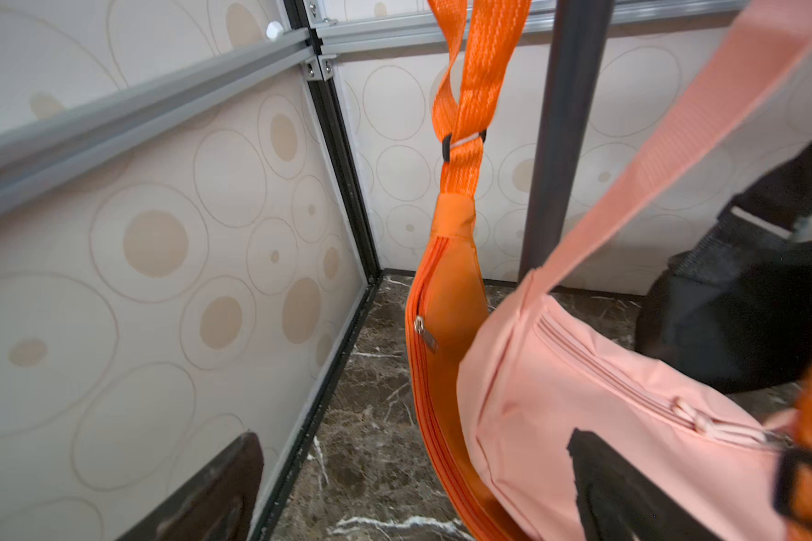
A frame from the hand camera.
Prompt: What's the depth to the black bag located at (x=729, y=318)?
1) 5.5 inches
2) 8.6 inches
Response: 2) 8.6 inches

Prompt: Looking at the image, how far left or right of the fingertips is the black bag located at (x=729, y=318)?
1) left 8.8 inches
2) right 8.8 inches
Response: 2) right 8.8 inches

